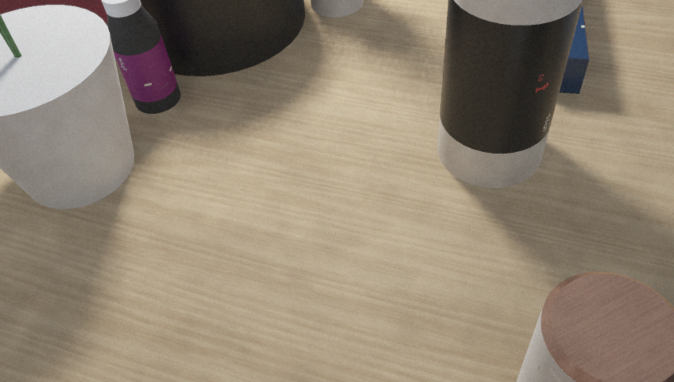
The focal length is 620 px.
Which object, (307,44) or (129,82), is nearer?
(129,82)

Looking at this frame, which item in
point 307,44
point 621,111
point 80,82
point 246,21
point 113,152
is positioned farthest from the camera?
point 307,44

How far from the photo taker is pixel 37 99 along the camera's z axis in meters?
0.42

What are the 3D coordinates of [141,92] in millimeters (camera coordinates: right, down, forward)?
(-182, -91, 574)

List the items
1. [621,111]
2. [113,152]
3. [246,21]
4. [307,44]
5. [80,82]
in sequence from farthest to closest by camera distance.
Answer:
[307,44] → [246,21] → [621,111] → [113,152] → [80,82]

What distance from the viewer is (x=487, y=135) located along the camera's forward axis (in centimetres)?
46.1

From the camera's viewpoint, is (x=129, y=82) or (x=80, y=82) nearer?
(x=80, y=82)

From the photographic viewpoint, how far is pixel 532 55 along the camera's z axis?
1.324 ft

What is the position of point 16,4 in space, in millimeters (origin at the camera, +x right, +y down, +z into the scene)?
(-1124, -653, 2162)

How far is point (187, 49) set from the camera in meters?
0.60

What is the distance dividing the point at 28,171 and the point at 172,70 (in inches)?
6.69

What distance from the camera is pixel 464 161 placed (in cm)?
49.4

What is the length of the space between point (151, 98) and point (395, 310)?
0.31m

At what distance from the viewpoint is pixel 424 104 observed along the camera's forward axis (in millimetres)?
575

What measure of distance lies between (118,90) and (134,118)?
10.0 centimetres

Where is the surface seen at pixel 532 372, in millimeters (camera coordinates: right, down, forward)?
(99, 92, 312)

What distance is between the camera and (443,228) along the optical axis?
1.574ft

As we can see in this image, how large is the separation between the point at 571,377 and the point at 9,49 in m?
0.44

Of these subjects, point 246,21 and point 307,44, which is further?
point 307,44

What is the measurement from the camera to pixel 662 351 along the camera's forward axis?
10.85 inches

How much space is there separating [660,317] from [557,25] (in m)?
0.19

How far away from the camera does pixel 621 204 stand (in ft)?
1.58

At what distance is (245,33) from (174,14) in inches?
2.68
